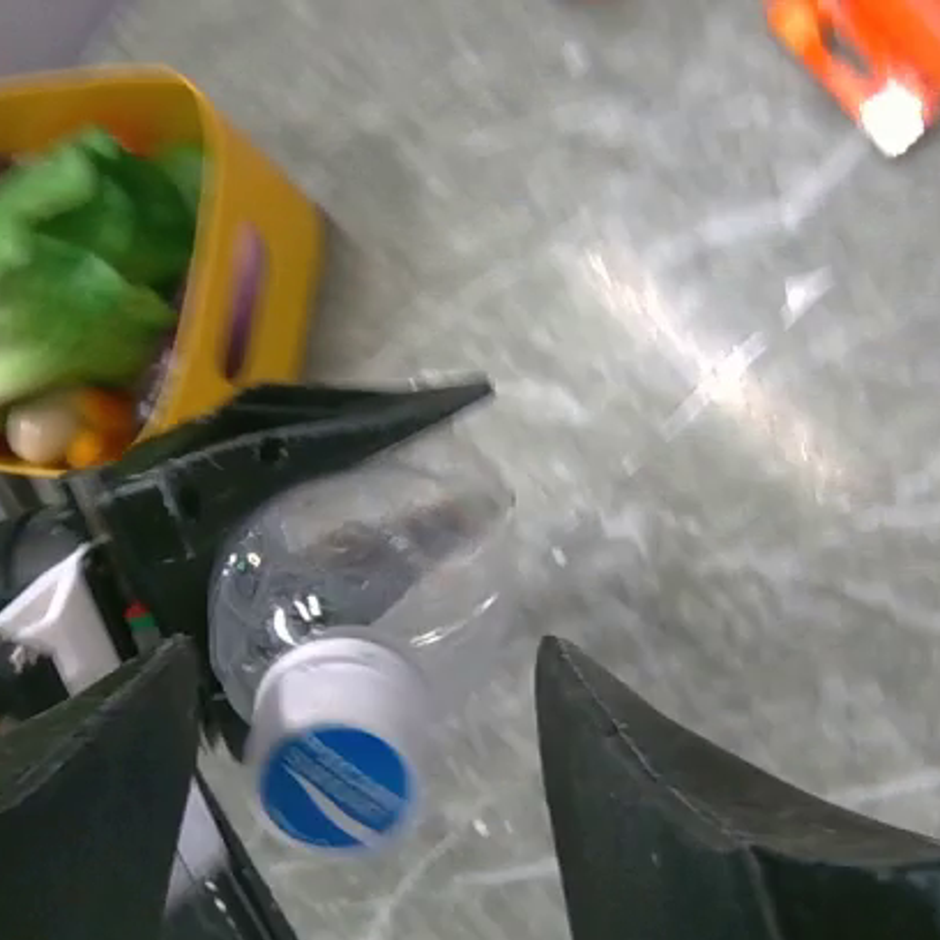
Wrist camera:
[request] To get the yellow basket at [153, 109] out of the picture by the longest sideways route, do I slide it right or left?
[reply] Right.
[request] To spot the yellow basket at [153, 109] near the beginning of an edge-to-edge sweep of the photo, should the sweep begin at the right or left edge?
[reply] Left.
